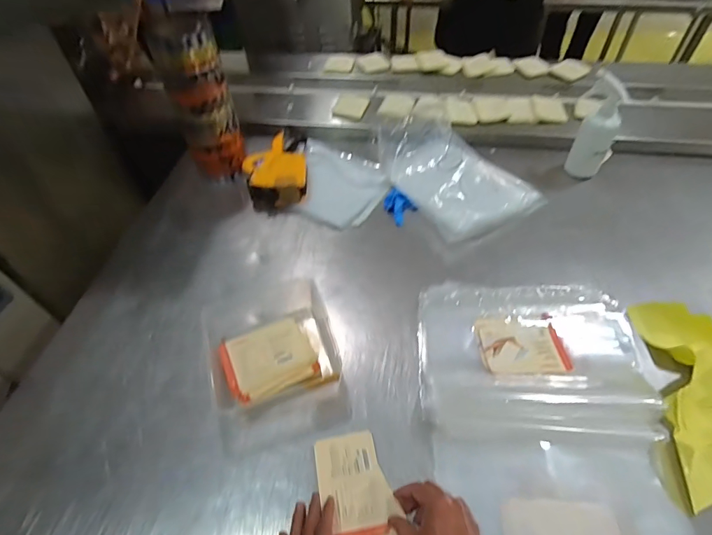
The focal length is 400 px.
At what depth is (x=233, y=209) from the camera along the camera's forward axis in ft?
3.144

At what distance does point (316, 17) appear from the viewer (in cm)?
127.5

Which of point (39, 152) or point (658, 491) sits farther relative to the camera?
point (39, 152)

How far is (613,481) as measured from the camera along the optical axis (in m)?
0.529

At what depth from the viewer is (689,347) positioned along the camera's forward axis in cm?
61.0

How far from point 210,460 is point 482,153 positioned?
87.2cm

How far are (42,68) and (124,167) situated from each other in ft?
1.001

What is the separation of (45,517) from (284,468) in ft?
1.031

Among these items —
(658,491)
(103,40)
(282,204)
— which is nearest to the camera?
(658,491)

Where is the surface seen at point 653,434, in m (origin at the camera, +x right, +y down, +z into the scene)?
(0.409, 0.229, 0.556)

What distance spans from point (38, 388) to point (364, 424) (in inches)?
20.22

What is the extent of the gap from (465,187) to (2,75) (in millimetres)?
1027

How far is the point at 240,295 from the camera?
707 mm

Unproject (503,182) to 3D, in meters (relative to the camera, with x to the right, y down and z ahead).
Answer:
(0.327, -0.188, 0.894)

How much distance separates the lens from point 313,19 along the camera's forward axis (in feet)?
4.199

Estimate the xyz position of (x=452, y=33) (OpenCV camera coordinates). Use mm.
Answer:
(409, -992, 1722)

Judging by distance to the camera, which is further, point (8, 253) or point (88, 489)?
point (8, 253)

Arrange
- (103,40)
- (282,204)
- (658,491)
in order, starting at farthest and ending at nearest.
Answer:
(103,40) → (282,204) → (658,491)

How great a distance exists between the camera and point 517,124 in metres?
1.028

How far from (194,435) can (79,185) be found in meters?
0.824

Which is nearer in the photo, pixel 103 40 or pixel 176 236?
pixel 176 236

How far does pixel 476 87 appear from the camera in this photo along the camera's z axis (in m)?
1.237

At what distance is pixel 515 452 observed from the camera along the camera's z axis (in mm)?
561
